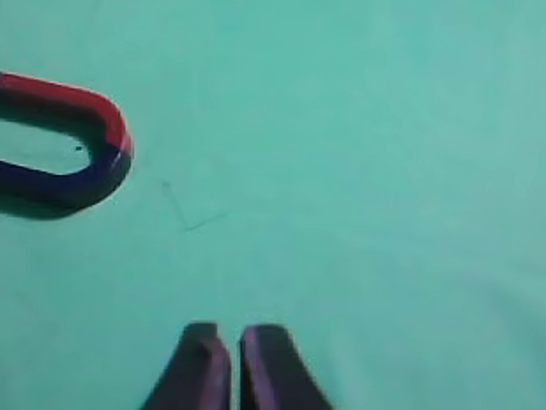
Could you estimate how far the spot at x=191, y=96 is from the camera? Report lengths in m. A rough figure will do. 0.47 meters
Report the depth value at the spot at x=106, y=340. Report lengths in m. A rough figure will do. 0.42 meters
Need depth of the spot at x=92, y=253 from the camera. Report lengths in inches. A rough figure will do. 17 inches
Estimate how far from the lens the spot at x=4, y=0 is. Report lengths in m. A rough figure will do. 0.51 meters
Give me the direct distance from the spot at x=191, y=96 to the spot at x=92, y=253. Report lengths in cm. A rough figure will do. 10 centimeters
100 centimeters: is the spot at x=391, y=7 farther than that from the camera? no
